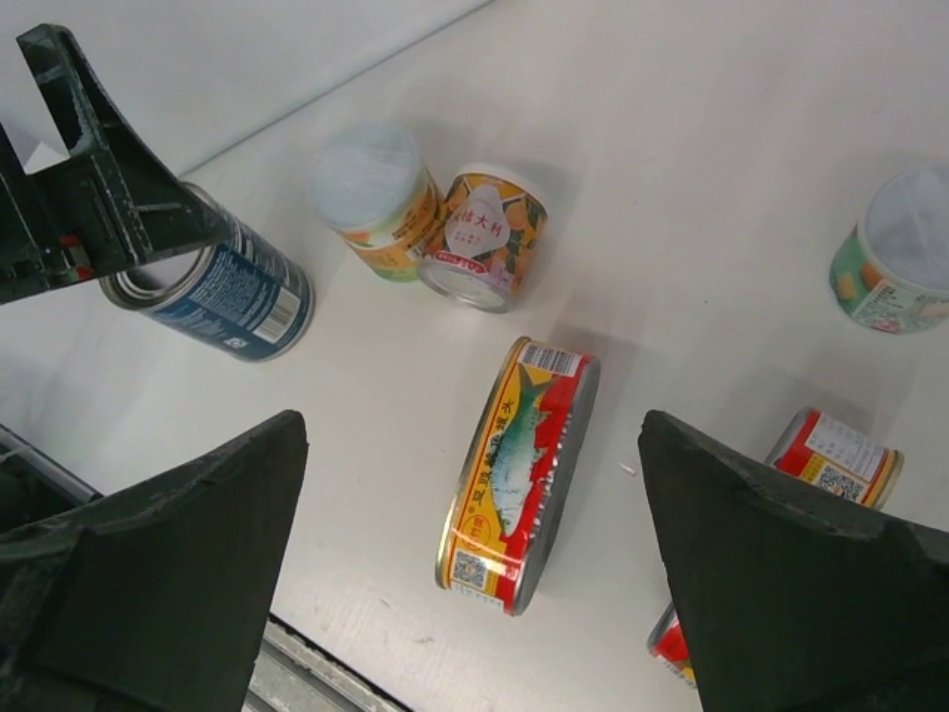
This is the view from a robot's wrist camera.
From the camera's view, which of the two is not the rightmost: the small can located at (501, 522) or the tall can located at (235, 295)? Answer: The tall can.
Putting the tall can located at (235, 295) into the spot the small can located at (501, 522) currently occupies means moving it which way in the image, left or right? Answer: Right.
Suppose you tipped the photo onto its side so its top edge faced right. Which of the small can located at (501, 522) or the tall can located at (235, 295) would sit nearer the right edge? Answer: The tall can.
